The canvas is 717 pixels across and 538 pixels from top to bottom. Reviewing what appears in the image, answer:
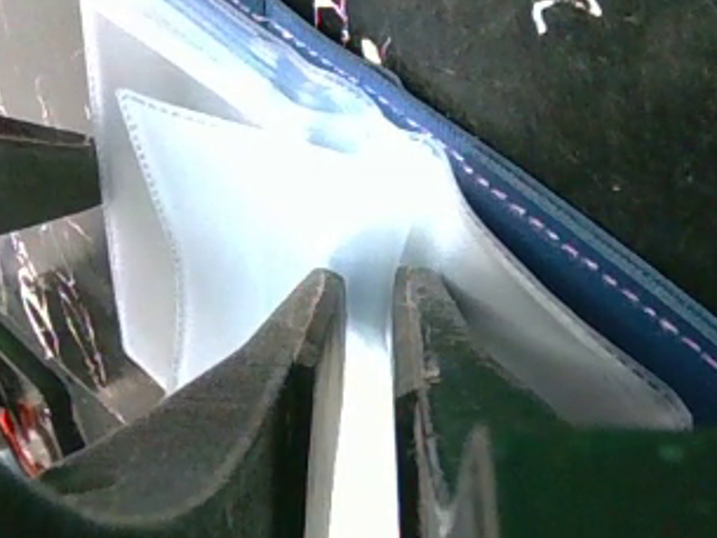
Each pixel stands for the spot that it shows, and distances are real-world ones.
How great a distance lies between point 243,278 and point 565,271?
7.0 centimetres

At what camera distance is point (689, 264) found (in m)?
0.110

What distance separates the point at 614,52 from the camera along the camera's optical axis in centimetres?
10.6

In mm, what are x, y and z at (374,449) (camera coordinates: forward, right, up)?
(180, 3, -31)

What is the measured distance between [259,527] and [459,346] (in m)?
0.038

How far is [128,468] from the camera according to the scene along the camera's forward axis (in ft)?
0.254

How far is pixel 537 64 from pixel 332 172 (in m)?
0.045

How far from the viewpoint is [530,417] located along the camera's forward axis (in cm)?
9.1

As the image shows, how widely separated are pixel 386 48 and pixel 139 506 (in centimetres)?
8.5

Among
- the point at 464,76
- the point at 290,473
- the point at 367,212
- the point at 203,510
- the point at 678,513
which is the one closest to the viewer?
the point at 678,513

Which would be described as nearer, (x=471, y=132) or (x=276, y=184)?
(x=471, y=132)

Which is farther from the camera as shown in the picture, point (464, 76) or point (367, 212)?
point (367, 212)

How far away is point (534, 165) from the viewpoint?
0.124 meters

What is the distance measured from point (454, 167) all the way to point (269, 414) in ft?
0.173

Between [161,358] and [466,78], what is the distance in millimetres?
109

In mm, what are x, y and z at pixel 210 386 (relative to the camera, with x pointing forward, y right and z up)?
(99, -14, -11)

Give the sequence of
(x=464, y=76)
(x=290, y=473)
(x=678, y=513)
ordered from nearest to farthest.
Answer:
(x=678, y=513) → (x=290, y=473) → (x=464, y=76)

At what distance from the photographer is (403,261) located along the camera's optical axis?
152 millimetres

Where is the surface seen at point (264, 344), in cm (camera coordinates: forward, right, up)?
(11.2, -1.0, -0.8)

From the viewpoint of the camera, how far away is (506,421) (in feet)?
0.292

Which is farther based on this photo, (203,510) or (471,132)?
(471,132)

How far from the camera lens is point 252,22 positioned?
0.156 meters

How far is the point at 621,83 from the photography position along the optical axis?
0.350 feet
